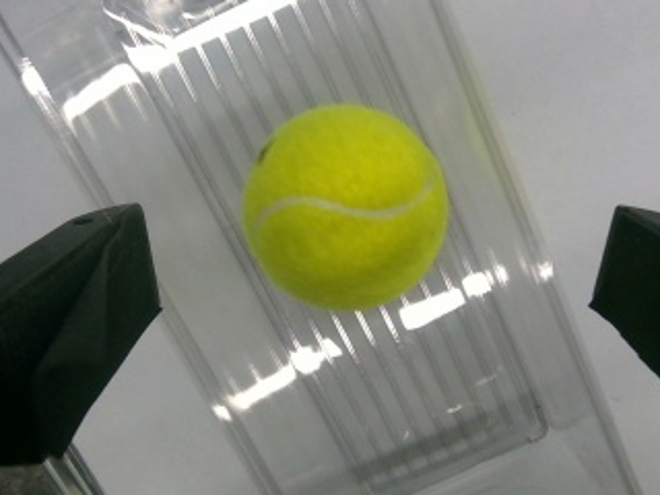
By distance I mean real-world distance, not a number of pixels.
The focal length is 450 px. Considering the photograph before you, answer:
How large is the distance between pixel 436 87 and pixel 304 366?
13.1 centimetres

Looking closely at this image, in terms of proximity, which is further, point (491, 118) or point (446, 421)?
point (446, 421)

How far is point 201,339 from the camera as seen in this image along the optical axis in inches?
7.87

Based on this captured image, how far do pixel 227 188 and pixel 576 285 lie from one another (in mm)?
157

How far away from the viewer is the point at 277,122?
0.596 feet

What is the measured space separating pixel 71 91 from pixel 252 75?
0.07 metres

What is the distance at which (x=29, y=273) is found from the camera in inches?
2.49

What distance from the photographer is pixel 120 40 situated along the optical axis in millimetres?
178

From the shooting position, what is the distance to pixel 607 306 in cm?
8.9

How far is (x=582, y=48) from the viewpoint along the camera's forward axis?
0.17 m

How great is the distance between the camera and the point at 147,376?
8.02 inches

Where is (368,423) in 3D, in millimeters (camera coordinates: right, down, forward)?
(18, 82, 206)

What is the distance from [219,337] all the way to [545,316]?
0.14 meters

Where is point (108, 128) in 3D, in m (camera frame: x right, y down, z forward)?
(-0.089, -0.048, 0.184)

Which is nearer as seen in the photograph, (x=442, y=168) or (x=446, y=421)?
(x=442, y=168)

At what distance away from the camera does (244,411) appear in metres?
0.21

